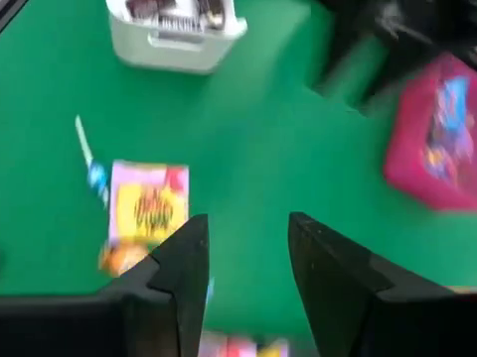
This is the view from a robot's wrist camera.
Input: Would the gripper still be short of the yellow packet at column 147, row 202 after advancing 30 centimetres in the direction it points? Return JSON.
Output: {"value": false}
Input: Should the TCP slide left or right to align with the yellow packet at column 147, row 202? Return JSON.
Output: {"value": "left"}
